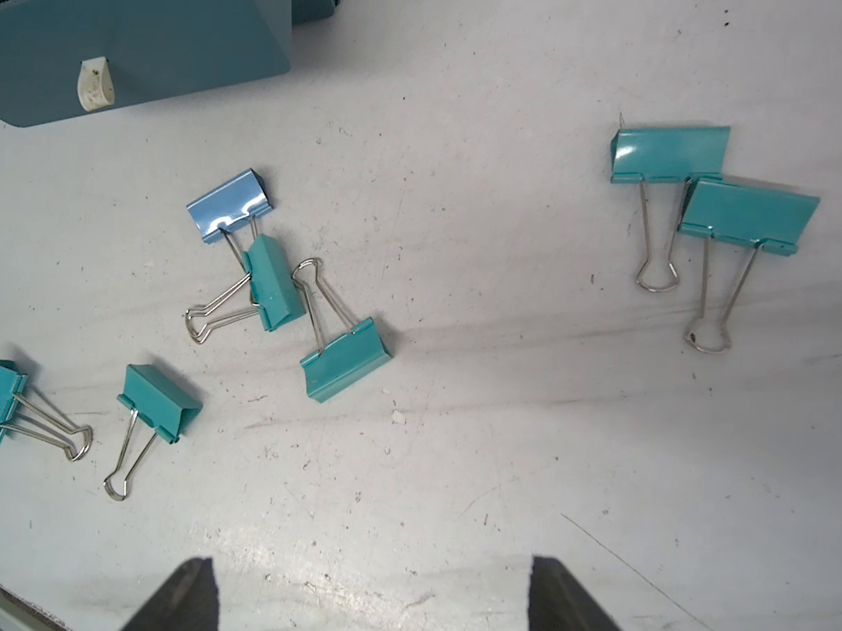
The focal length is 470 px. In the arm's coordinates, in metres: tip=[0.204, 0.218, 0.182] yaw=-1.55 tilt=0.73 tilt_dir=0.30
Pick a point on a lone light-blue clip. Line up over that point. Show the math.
Lone light-blue clip: at (231, 203)
Spot straight below the gripper: (449, 492)
Offset right in the picture ≈ -0.135 m
Offset up in the picture ≈ 0.165 m
Picture right, in the arm's axes = (cos(yaw), sin(yaw)) = (cos(-1.55), sin(-1.55)) = (0.021, -1.000)
Picture up, in the arm's axes = (-sin(yaw), cos(yaw)) = (1.000, 0.021)
Move = offset right * picture right + offset up * picture up = -0.135 * (0.021, -1.000) + 0.165 * (1.000, 0.021) = (0.162, 0.138) m
Target = tip + move = (0.204, 0.218) + (0.162, 0.138) = (0.366, 0.356) m
Length of the move = sqrt(0.162^2 + 0.138^2) = 0.213 m
Lined up before moving (within 0.02 m)? 0.213 >= 0.02, so no
